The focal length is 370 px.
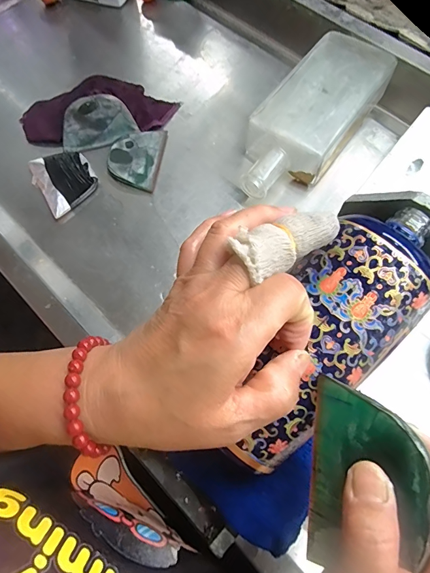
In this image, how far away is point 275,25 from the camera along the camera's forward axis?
51.2 cm

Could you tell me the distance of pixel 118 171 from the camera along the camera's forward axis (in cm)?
40.7

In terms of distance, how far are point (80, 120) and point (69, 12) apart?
24.6cm

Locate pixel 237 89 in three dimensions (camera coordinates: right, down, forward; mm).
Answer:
(28, -247, 462)

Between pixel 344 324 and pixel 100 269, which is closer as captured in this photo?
pixel 344 324

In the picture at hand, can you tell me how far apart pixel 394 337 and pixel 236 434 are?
0.11 m

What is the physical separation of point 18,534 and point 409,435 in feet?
0.64

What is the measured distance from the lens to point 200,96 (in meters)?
0.46

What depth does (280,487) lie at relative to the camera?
24.8 cm

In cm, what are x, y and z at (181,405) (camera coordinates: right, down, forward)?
(-1.5, 5.3, 16.6)

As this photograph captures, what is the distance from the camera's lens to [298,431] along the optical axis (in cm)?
21.2

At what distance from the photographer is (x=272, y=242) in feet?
0.59

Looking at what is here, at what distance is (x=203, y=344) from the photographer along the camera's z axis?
0.17 metres

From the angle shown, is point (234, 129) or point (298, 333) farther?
point (234, 129)

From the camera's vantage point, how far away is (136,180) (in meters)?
0.41

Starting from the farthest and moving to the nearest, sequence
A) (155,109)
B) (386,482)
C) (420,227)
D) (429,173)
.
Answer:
(155,109) → (429,173) → (420,227) → (386,482)

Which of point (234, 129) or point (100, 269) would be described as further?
point (234, 129)

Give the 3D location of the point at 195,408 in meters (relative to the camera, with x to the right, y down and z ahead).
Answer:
(-0.009, 0.054, 0.166)

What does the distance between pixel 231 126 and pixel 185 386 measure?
0.36 metres

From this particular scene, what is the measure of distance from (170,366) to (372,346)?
116 mm

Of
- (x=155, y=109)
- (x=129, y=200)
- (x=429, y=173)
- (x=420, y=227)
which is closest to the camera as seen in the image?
(x=420, y=227)

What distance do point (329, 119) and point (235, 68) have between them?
0.578 ft

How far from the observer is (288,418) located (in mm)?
209
